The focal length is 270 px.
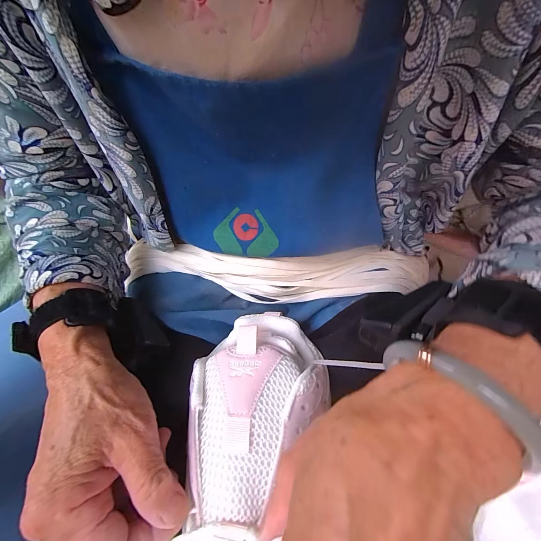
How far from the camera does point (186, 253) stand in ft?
1.02

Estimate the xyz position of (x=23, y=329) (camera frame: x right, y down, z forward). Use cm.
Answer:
(-16.6, 3.9, 18.1)

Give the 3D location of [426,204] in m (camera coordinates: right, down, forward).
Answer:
(0.157, -0.067, 0.271)

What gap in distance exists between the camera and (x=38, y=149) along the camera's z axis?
0.22 m

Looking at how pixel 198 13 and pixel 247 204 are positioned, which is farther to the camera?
pixel 247 204

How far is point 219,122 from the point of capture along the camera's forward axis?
0.613ft

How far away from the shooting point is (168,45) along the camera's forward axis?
0.15 m

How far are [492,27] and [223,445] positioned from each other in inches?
10.96

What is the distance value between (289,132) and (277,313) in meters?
0.16

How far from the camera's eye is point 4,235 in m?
0.75

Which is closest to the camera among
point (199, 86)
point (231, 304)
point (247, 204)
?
point (199, 86)

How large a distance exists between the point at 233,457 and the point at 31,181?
0.28 metres

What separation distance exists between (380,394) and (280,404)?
0.09 m

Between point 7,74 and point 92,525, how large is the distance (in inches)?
11.12

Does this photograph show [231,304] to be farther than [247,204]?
Yes

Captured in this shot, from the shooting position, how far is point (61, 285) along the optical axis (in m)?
0.20

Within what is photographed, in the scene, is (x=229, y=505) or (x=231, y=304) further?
(x=231, y=304)

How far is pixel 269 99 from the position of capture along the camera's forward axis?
17.4 centimetres

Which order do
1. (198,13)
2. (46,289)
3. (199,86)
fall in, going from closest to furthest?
(198,13), (199,86), (46,289)

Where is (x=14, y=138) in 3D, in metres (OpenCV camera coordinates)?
(-0.204, -0.106, 0.215)

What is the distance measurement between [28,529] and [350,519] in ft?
0.49

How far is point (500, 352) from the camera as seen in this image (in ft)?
0.36

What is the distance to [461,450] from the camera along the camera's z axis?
0.327ft
